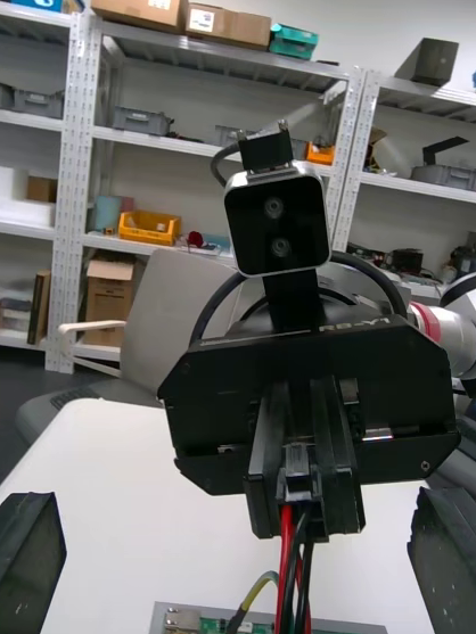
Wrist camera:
The range from the camera to point 467,109 is 241 centimeters.
The range from the camera to point 392,36 is 240 centimeters.
The range from the camera to point 275,49 is 215 centimeters.
The range from the camera to point 186,166 is 265 centimeters.
The range from the camera to point 50,516 is 10 centimeters.
The range from the camera to point 181,81 is 255 centimeters.
As the crow flies, point 186,166 to point 126,388 is 162 centimeters.
